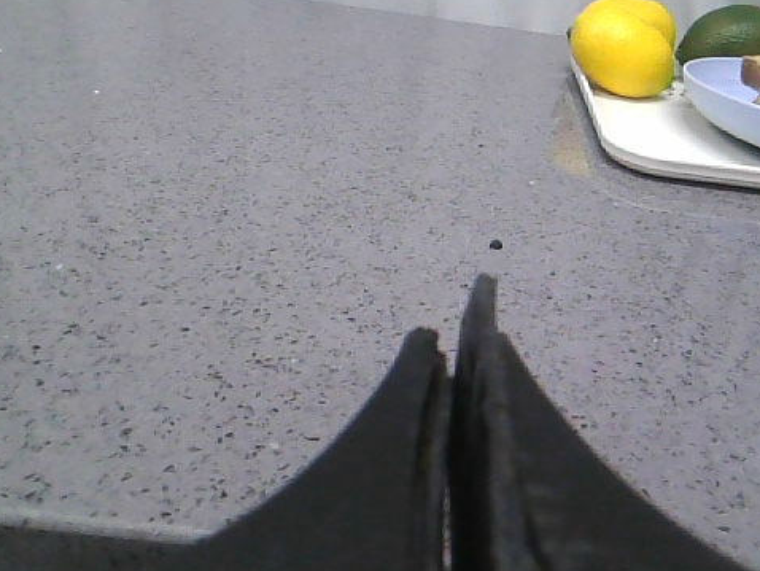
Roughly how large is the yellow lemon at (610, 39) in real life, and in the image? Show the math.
Physical span ≈ 8.1 cm
Opposite edges: (583, 11), (660, 91)
Span in the image = √((660 − 583)² + (91 − 11)²) = 111 px
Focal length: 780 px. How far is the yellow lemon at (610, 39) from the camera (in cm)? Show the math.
Depth = focal length × physical span ÷ span in the image = 780 × 8.1 ÷ 111 = 56.9 cm
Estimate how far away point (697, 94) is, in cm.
48.8
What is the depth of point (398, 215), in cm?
35.3
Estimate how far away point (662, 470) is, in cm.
22.5
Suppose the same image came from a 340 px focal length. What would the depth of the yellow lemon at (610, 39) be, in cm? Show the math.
Depth = focal length × physical span ÷ span in the image = 340 × 8.1 ÷ 111 = 24.8 cm
